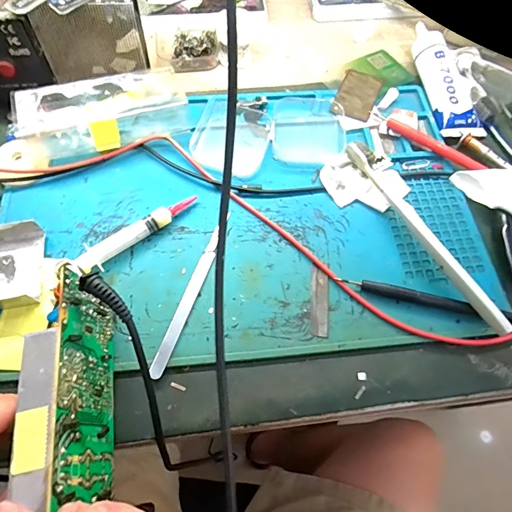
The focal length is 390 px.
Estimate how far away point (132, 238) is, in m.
0.29
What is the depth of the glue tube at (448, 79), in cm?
36.8
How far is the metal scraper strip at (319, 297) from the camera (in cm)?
27.9
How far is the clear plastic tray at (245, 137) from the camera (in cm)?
34.1
